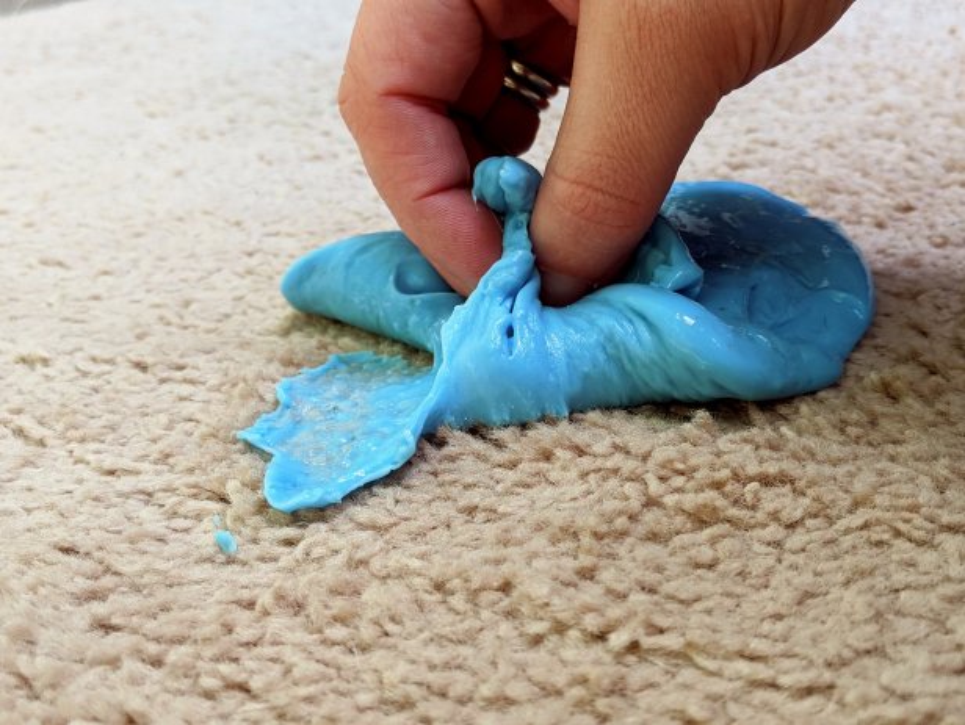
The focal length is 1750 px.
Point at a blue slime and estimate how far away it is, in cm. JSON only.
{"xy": [577, 356], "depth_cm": 28.3}
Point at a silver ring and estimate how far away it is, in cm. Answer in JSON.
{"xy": [530, 85], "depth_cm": 33.4}
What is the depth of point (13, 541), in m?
0.266
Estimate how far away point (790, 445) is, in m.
0.273
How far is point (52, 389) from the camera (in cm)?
30.6
